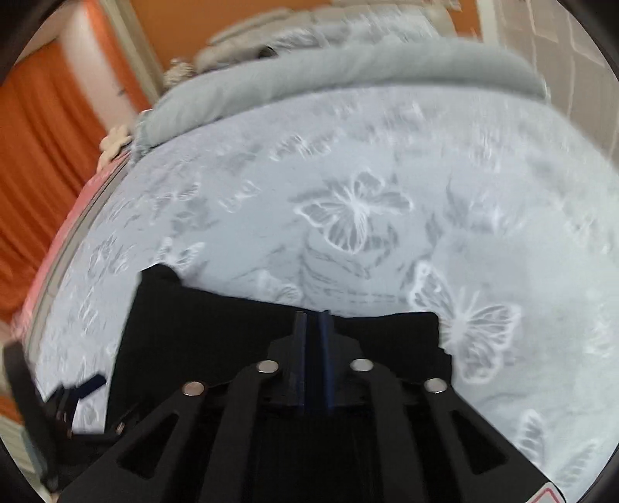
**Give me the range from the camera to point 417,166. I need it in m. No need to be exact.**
0.29 m

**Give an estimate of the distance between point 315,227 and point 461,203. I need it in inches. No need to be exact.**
7 in

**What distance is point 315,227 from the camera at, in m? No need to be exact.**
0.27 m

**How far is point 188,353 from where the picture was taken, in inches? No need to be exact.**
7 in

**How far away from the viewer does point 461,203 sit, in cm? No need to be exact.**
23 cm

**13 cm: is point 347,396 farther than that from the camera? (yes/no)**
No

